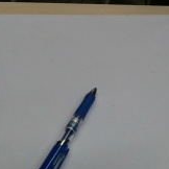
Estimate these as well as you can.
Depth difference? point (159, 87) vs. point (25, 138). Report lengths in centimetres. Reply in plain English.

Point (159, 87) is farther by 10.0cm.

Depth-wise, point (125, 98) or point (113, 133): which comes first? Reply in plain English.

Point (113, 133), it seems.

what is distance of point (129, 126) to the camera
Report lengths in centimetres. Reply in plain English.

About 24.7cm from the camera.

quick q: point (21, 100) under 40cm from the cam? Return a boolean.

true

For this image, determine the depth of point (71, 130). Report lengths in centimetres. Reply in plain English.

It's about 21.6cm away.

